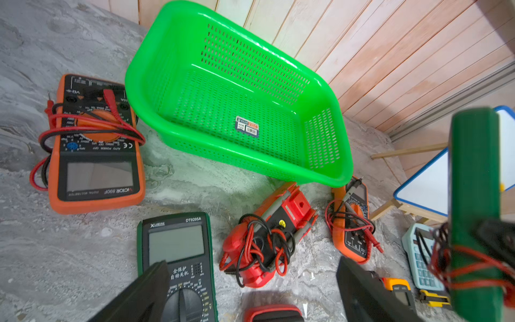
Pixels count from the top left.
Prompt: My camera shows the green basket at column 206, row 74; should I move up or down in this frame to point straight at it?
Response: up

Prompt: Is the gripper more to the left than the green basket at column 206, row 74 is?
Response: no

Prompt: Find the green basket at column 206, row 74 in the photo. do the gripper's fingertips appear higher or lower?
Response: lower

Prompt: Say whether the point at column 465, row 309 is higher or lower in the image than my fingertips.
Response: lower

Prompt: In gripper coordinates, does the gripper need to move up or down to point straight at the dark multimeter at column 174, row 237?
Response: down

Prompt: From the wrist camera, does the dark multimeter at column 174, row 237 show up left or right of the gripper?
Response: left

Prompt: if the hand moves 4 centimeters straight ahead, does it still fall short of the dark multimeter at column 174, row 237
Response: yes

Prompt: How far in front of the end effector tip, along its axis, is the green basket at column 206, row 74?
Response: approx. 36.3 centimeters

